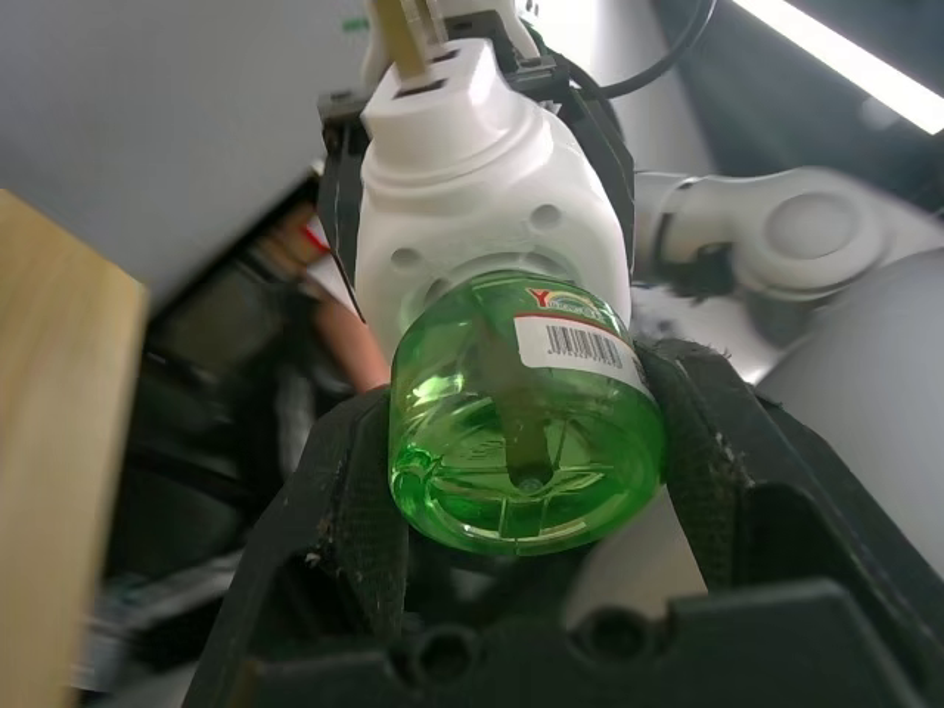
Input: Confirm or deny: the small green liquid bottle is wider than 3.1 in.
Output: No.
